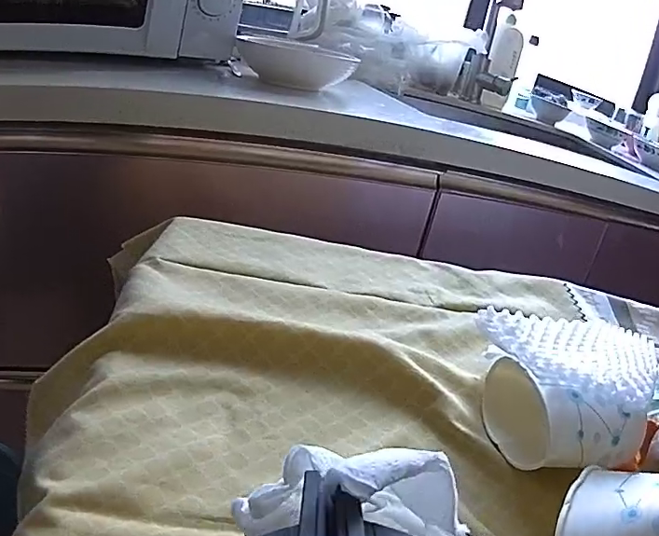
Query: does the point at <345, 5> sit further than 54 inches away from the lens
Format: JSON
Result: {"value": false}
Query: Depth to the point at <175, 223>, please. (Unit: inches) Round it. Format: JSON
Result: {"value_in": 18}
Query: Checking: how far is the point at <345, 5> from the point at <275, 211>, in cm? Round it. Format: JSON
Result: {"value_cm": 65}
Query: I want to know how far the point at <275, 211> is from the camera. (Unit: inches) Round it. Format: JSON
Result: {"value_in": 26}
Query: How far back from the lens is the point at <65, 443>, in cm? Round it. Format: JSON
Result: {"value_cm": 23}
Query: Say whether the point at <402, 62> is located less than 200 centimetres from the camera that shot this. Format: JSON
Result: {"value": true}
